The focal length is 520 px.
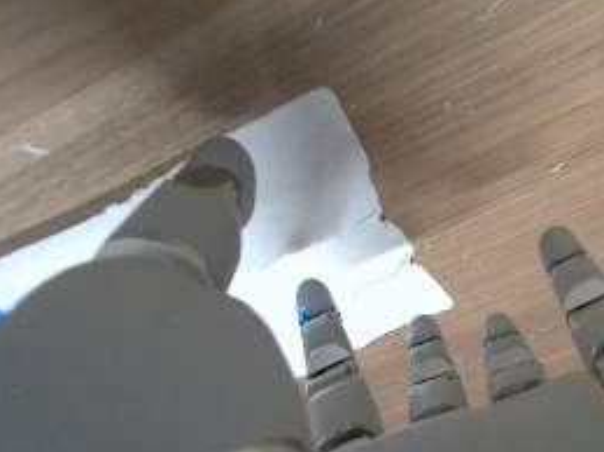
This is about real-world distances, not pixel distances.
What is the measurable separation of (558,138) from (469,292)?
126 mm

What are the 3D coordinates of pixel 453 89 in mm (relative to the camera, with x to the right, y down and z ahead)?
(50, -40, 168)

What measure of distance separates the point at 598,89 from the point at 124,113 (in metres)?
0.155

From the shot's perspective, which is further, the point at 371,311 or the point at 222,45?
the point at 371,311

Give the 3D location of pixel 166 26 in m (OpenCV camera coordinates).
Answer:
(-0.031, -0.043, 0.139)

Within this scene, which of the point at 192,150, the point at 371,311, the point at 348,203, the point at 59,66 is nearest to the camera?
the point at 59,66

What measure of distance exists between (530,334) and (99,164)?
345mm

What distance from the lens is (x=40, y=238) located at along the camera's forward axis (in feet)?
0.648

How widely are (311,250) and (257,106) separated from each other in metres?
0.068

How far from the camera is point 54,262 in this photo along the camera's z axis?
8.09 inches

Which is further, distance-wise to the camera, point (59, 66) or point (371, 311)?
point (371, 311)

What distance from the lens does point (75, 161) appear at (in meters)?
0.170

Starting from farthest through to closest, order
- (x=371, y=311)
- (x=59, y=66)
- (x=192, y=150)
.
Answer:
(x=371, y=311) > (x=192, y=150) > (x=59, y=66)

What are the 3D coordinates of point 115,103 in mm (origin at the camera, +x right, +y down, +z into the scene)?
(-49, -29, 155)

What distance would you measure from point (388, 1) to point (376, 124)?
42 millimetres

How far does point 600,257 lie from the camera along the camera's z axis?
0.966 ft

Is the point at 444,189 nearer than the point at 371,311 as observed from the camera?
Yes

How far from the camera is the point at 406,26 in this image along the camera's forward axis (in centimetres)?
14.7

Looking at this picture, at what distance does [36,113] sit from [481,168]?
150 millimetres

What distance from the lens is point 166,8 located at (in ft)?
0.443

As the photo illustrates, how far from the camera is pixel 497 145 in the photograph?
0.193 meters

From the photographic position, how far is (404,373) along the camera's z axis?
412 mm

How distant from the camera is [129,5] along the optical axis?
13.3cm
